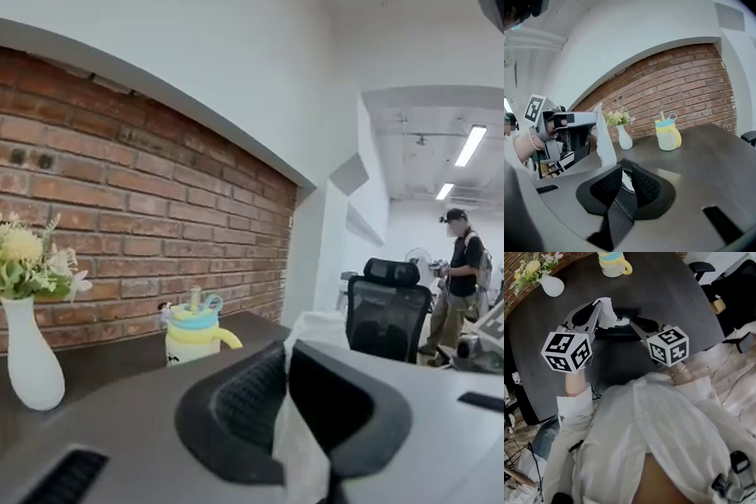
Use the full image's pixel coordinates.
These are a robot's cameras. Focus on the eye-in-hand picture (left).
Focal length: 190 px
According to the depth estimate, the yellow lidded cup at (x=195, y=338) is 0.362 m from the camera.
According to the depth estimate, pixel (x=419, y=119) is 1.815 m from the camera.
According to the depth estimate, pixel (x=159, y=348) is 0.495 m from the camera.
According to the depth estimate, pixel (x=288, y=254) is 1.119 m from the camera.
